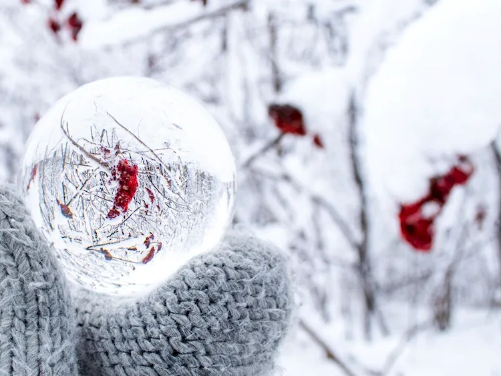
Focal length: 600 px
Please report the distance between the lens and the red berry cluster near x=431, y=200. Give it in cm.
About 68.5 centimetres
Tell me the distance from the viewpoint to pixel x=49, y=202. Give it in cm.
About 60.9 centimetres
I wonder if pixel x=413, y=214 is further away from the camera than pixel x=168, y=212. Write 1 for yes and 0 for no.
1
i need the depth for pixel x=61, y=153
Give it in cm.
About 59.8 centimetres
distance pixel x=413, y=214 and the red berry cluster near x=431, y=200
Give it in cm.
About 2.6 centimetres
